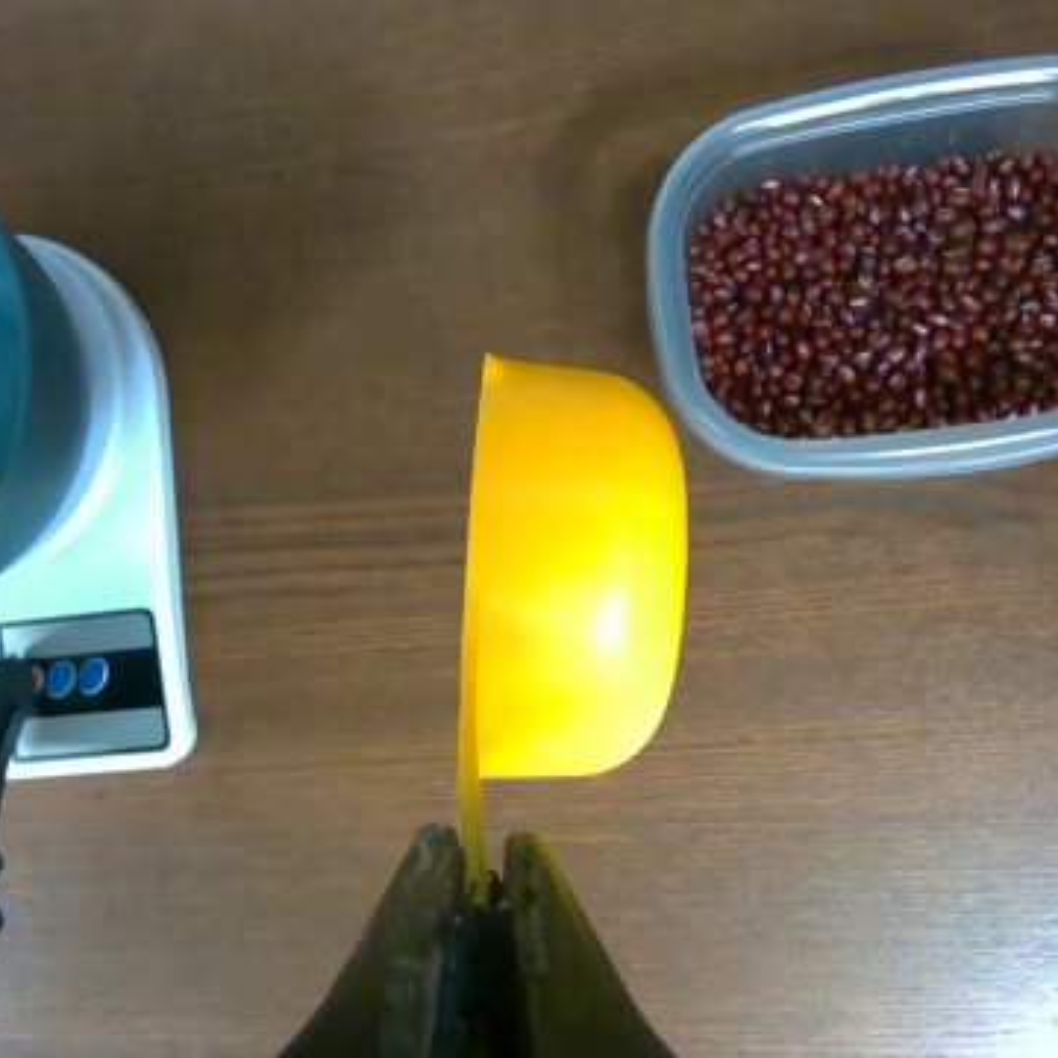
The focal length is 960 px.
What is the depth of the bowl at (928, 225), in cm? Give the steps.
True size ≈ 12.4 cm
Edges: (905, 78), (967, 472)
Apparent size = √((967 - 905)² + (472 - 78)²) = 399 px
Distance from the camera = focal length · true size / apparent size = 960 · 12.4 / 399 = 29.8 cm
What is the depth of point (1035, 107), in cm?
29.3
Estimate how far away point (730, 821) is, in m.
0.35
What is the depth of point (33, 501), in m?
0.32
